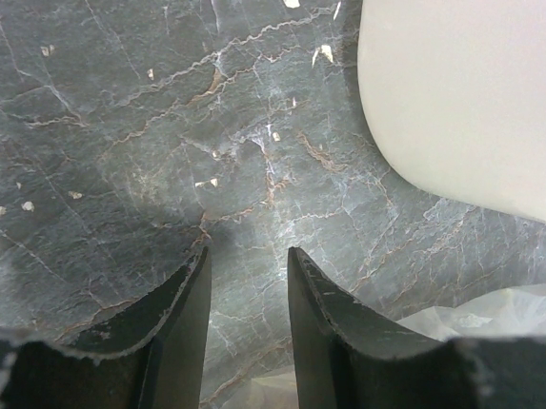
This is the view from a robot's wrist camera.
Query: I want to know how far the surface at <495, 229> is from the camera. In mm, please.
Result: Its depth is about 268 mm.
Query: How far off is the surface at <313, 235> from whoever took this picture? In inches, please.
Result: It's 7.1 in away.
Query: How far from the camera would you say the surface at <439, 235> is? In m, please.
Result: I'd say 0.234 m.
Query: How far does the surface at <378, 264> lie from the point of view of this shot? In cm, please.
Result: Estimated at 20.9 cm.
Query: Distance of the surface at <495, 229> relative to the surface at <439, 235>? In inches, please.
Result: They're about 2.3 in apart.
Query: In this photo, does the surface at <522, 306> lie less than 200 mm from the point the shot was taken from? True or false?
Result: False
